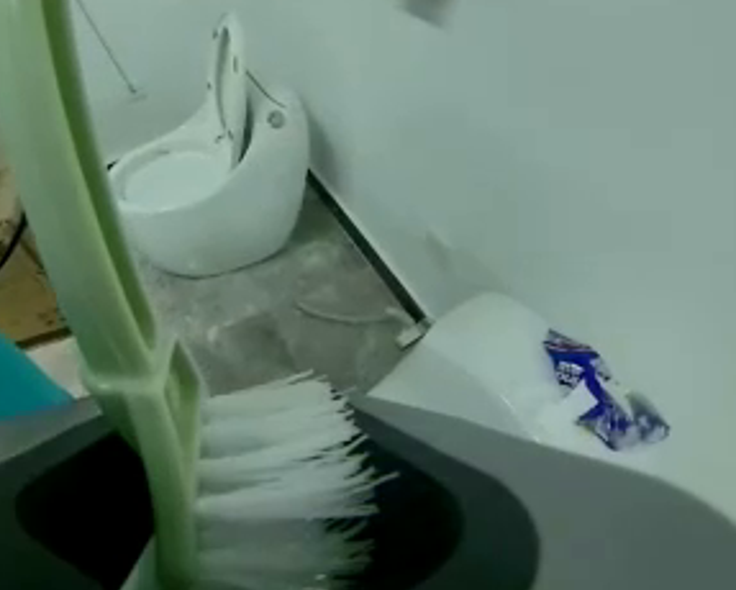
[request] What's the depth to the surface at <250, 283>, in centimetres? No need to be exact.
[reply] Looks like 134 centimetres.
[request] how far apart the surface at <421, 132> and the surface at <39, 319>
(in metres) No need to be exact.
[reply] Roughly 1.27 metres.
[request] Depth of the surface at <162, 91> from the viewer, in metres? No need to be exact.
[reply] Looks like 1.34 metres.
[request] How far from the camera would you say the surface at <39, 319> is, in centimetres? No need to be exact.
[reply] I'd estimate 98 centimetres.
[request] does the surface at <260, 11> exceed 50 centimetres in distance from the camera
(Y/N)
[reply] Y
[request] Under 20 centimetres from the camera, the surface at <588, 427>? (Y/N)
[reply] N
